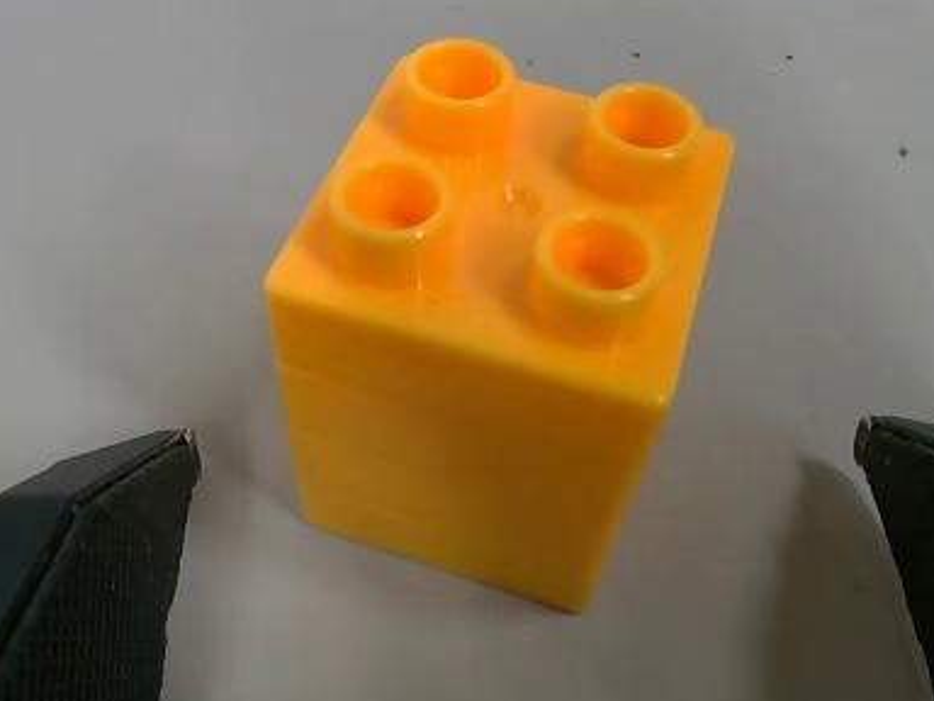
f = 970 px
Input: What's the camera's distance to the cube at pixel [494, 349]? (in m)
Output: 0.072 metres
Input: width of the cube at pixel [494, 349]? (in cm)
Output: 3.3 centimetres
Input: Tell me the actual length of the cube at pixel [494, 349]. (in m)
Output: 0.047 metres
